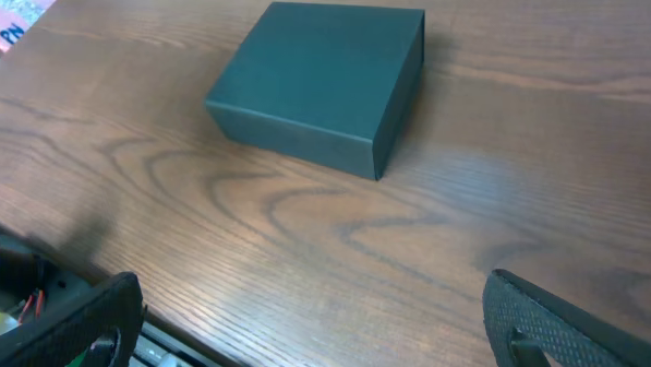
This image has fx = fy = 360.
> Which direction and how far sideways to align the fingertips with the box at pixel (312, 93)?
right by 0.3 cm
> how far ahead of the gripper tips is the box at pixel (312, 93) along its axis
29.1 cm
